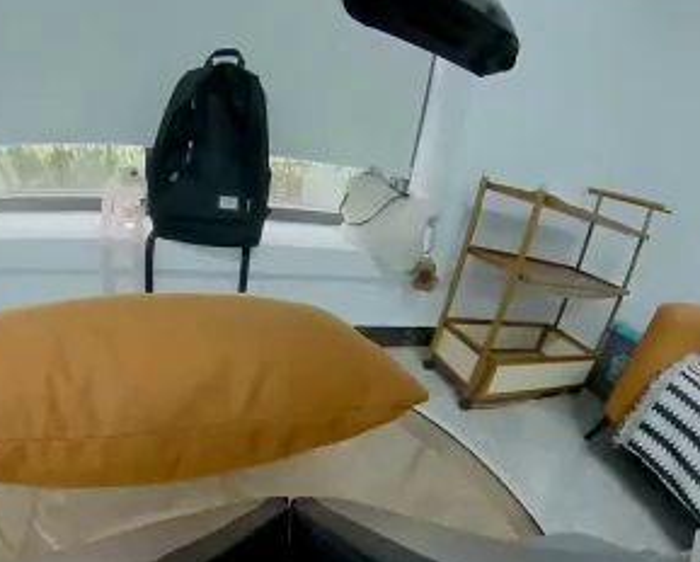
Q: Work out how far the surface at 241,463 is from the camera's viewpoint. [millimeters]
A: Roughly 196 mm.
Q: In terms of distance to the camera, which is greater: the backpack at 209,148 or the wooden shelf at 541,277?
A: The wooden shelf.
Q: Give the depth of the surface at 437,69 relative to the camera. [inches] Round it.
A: Roughly 46 in.
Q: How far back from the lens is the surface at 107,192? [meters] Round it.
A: Roughly 0.87 m.
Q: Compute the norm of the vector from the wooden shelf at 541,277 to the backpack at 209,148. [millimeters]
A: Roughly 965 mm.
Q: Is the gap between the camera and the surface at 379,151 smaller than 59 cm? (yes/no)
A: No.
